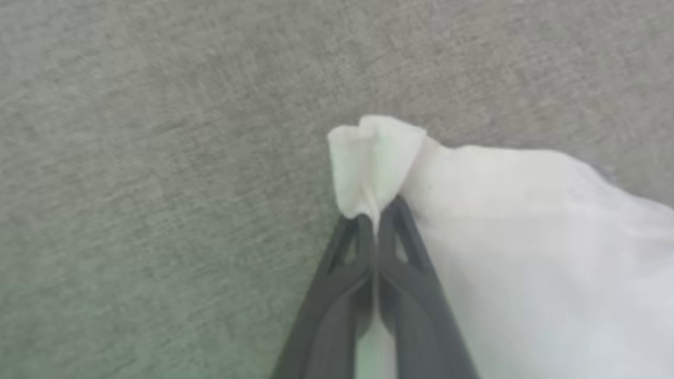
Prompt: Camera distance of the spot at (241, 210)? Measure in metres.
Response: 0.109

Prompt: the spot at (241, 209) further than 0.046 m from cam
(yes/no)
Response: yes

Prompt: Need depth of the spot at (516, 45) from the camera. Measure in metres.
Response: 0.114

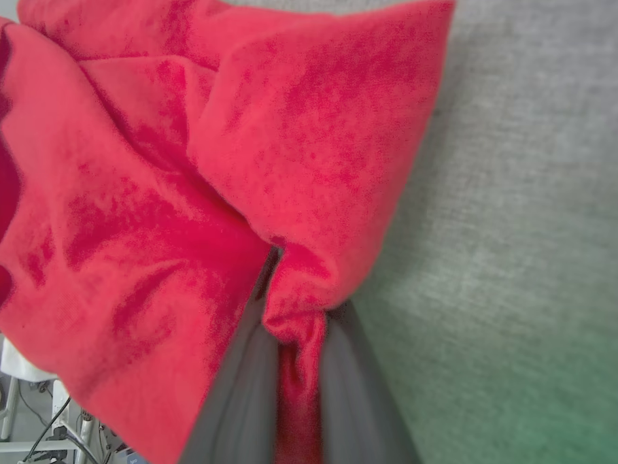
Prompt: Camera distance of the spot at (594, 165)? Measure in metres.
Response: 0.064

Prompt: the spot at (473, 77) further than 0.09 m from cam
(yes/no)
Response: no

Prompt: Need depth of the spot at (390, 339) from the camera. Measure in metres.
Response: 0.086

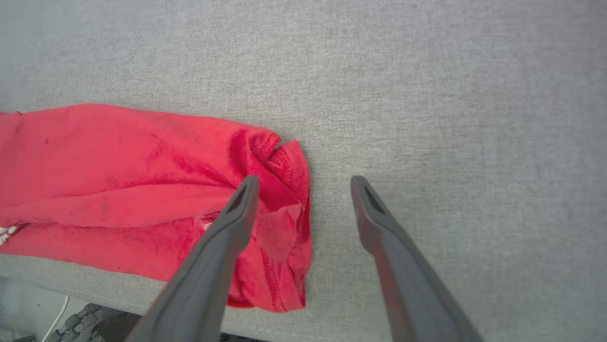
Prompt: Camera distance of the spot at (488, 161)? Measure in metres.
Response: 0.137

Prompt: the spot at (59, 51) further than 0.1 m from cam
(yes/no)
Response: yes

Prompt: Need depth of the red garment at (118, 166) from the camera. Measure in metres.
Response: 0.175

